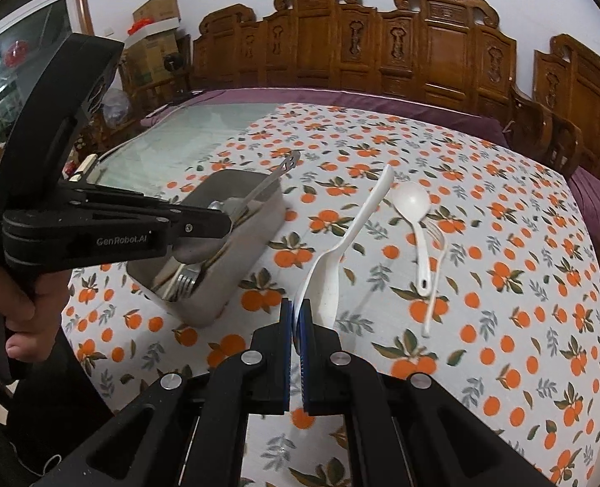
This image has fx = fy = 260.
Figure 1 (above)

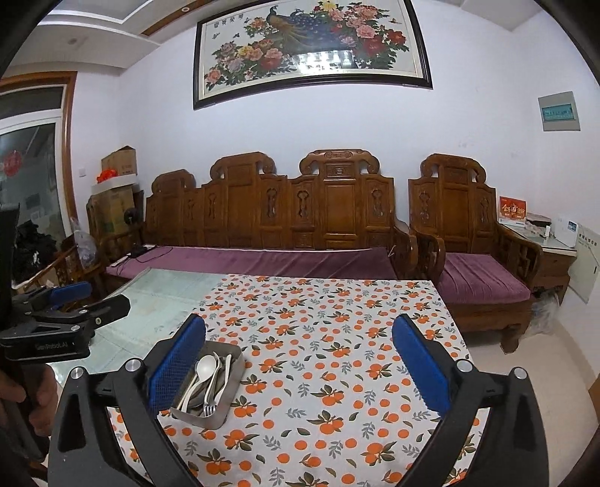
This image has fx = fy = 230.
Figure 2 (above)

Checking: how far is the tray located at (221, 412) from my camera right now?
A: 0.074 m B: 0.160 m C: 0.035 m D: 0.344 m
D

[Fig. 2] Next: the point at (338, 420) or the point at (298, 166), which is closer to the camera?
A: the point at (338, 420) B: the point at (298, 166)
A

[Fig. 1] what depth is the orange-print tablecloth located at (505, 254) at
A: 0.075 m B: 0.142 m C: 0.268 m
C

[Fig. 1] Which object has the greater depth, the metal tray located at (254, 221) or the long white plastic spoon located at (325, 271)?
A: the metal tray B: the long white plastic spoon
A

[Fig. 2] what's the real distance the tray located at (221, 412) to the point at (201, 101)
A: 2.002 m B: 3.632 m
A

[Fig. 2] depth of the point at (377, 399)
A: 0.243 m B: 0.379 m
B

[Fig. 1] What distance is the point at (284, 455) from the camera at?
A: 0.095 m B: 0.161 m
B

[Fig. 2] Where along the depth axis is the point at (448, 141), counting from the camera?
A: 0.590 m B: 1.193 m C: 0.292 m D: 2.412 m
B

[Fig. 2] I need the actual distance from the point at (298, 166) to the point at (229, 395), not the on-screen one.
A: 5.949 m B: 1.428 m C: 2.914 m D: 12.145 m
B

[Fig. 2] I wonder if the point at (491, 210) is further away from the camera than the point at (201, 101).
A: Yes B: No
B

